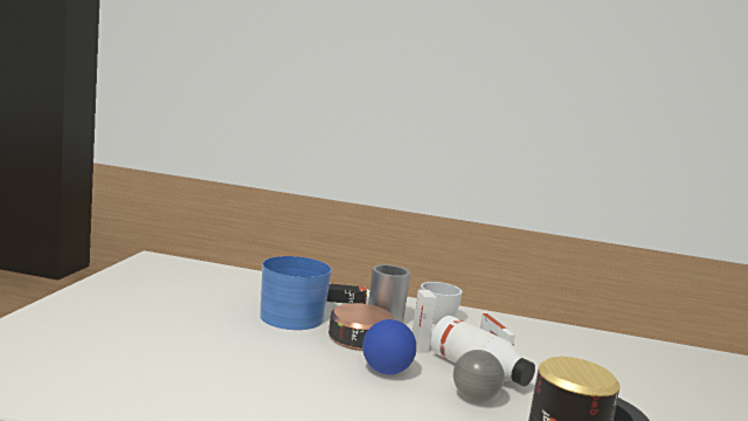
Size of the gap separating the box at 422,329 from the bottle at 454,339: 11 millimetres
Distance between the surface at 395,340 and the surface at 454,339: 96 millimetres
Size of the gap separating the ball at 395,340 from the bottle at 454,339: 46 millimetres
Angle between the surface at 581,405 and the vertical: 0 deg
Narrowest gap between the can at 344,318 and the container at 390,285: 7 millimetres
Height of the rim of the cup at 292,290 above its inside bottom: 72 millimetres
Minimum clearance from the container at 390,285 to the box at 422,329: 47 millimetres
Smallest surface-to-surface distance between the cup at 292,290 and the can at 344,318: 19 millimetres
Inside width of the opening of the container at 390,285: 44 millimetres
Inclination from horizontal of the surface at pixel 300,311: 87 deg
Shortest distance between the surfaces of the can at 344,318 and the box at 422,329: 24 millimetres
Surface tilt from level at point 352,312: 0 deg
